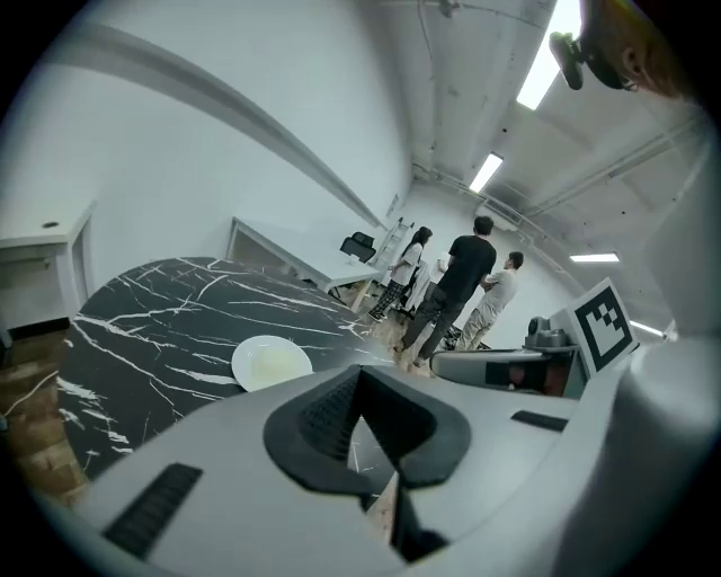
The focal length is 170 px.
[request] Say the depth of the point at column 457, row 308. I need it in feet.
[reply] around 5.7 feet
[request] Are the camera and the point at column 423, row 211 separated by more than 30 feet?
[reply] no
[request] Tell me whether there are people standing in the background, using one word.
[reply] Yes
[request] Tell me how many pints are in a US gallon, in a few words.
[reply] Eight pints
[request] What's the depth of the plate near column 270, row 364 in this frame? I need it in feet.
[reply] around 0.9 feet
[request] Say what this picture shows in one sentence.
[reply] A fisheye view past a gripper's jaws shows a dark marble-patterned table with a white plate on it, with several people standing in a white room behind.
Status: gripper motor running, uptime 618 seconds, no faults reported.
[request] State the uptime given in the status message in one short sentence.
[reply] The uptime is 618 seconds.
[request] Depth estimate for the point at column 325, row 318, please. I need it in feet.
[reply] around 1.8 feet
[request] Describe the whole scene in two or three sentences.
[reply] The photo looks over a gripper with black jaws toward a rounded black table with white veins, where a pale plate sits. Beyond it, three people stand near white desks in a bright room with white walls and ceiling lights. Part of another person's head is visible at the upper right, and a black-and-white square marker is on the right.
